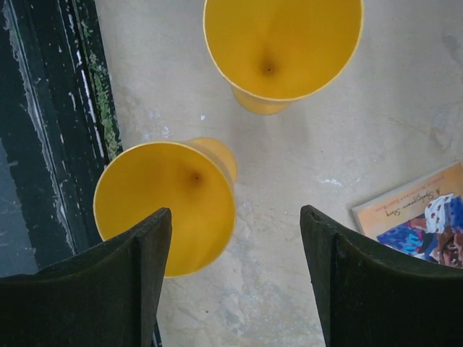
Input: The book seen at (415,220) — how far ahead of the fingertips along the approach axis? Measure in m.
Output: Close to 0.082 m.
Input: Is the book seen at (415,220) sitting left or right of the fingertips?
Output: From what I can see, right.
